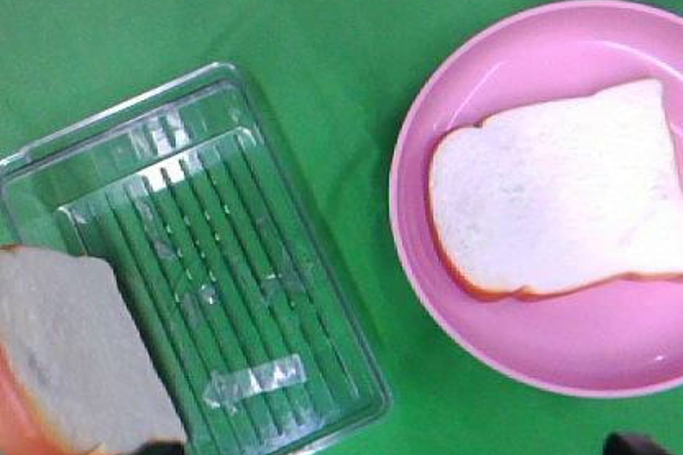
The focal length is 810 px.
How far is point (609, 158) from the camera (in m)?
0.42
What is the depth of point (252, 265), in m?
0.44
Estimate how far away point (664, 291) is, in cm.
43.4
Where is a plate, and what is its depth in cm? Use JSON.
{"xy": [618, 339], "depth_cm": 42.8}
